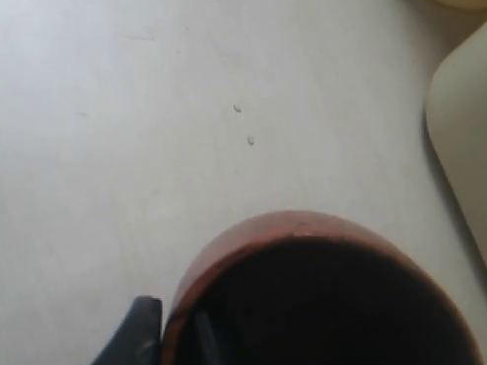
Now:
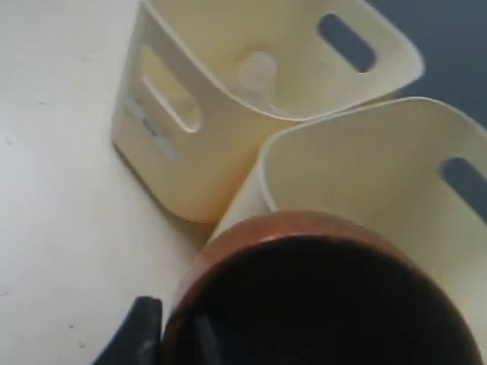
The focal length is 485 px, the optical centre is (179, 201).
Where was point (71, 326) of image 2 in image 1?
[230, 102]
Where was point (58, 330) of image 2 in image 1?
[211, 104]
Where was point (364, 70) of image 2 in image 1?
out of view
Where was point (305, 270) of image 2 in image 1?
moved
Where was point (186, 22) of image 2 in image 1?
out of view
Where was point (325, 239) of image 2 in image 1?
on the gripper
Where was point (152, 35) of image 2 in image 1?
out of view
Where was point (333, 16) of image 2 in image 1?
out of view
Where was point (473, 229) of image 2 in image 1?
out of view
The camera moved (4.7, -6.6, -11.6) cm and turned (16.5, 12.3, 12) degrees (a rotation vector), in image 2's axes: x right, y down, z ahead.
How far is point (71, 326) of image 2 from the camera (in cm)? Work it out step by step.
Match in image 1: (230, 102)
Lens distortion: small
With the camera's turn undone = (230, 102) rotated by (-16.5, -12.3, -12) degrees = (119, 245)
Shift in y = 245 − 326 = -81 px
Pixels from centre = 245 − 201 = 44 px
Depth = (focal length × move down − pixels from centre × move ahead) ÷ shift = (485 × (-6.6) − 44 × (-11.6)) ÷ (-81) = (-3201 − (-510.4)) ÷ (-81) = -2690.6 ÷ (-81) = 33.2 cm
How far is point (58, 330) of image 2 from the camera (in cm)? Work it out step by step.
Match in image 1: (211, 104)
Lens distortion: small
With the camera's turn undone = (211, 104) rotated by (-16.5, -12.3, -12) degrees = (100, 251)
Shift in y = 251 − 330 = -79 px
Pixels from centre = 251 − 201 = 50 px
Depth = (focal length × move down − pixels from centre × move ahead) ÷ shift = (485 × (-6.6) − 50 × (-11.6)) ÷ (-79) = (-3201 − (-580)) ÷ (-79) = -2621 ÷ (-79) = 33.2 cm
